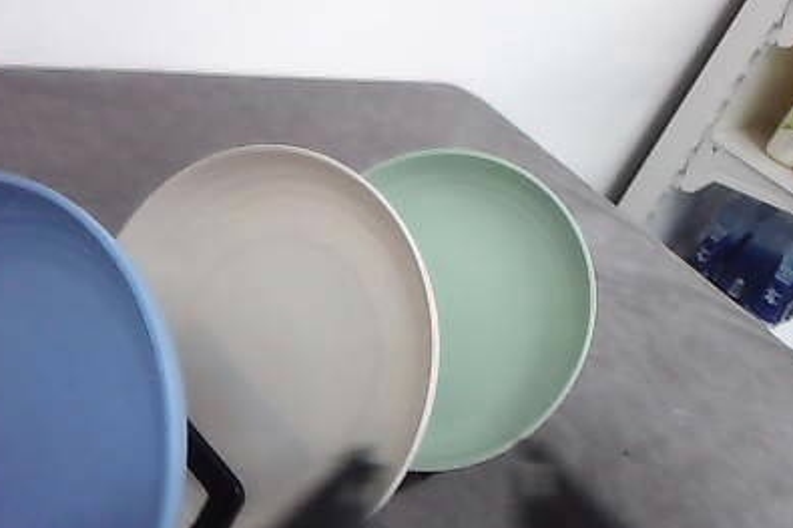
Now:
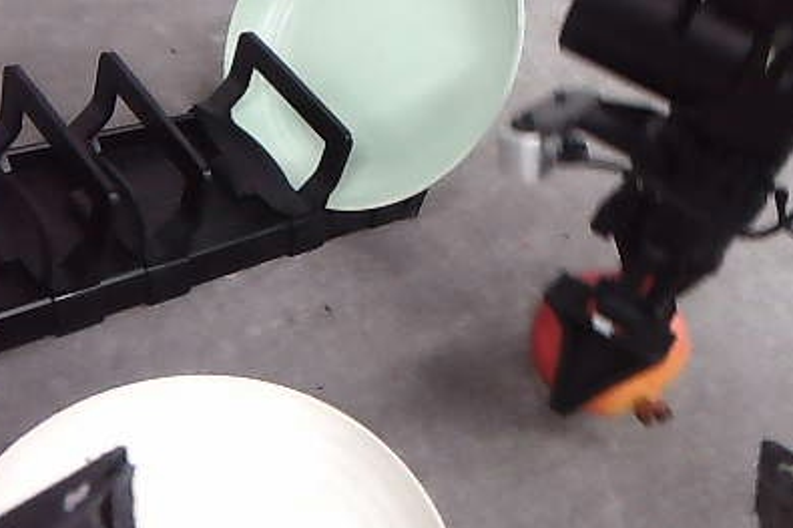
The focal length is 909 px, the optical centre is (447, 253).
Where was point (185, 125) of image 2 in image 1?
hidden
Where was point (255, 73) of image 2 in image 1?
hidden
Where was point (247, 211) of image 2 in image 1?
hidden
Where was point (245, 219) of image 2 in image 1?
hidden
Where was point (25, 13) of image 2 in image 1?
hidden
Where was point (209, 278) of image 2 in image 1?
out of view
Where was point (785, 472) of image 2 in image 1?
on the gripper
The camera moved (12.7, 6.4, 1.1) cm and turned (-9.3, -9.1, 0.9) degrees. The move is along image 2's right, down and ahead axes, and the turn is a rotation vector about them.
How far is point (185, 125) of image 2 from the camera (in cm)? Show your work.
Match in image 1: hidden, so can't triangulate
Depth by eye ≈ 56.5 cm
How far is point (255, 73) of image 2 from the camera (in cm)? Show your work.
Match in image 1: hidden, so can't triangulate
Depth by eye ≈ 55.8 cm
